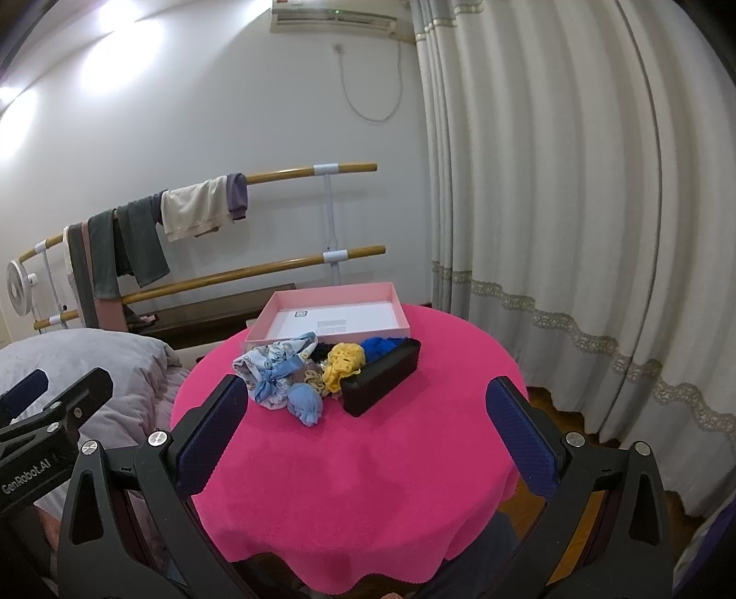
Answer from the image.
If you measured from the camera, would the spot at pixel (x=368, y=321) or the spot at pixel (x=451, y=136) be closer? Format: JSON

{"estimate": "spot at pixel (x=368, y=321)"}

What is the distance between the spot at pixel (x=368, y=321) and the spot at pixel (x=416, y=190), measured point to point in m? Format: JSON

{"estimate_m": 1.57}

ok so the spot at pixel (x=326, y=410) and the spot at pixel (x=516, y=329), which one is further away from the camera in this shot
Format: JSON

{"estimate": "spot at pixel (x=516, y=329)"}

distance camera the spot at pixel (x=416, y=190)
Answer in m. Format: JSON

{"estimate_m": 1.90}

